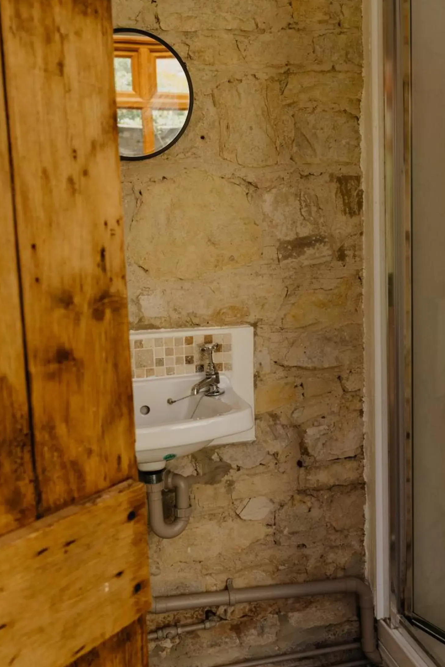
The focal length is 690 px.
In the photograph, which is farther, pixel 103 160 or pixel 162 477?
pixel 162 477

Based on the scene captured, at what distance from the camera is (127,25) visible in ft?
5.97

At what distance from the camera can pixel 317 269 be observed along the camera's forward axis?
2029 mm

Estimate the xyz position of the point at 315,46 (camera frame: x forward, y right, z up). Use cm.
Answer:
(194, 27, 82)

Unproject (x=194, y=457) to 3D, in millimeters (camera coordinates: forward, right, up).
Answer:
(2013, -79, -358)

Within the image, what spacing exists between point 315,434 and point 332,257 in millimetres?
542

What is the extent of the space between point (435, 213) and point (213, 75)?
2.34 feet

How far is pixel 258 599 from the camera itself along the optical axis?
207 centimetres

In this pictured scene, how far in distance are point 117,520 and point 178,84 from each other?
51.4 inches

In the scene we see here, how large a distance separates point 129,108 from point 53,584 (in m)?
1.33

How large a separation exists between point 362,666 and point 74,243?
6.09ft

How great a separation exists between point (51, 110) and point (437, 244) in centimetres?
126

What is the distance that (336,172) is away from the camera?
200cm

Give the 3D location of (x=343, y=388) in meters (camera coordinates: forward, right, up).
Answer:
(2.10, 0.37, -0.17)

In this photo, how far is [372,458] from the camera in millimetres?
2081

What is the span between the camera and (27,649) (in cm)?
80

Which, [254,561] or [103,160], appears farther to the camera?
[254,561]

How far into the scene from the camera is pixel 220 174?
1921 millimetres

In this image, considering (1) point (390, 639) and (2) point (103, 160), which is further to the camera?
(1) point (390, 639)

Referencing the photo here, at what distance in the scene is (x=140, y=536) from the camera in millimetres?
934

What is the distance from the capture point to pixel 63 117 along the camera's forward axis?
823 mm
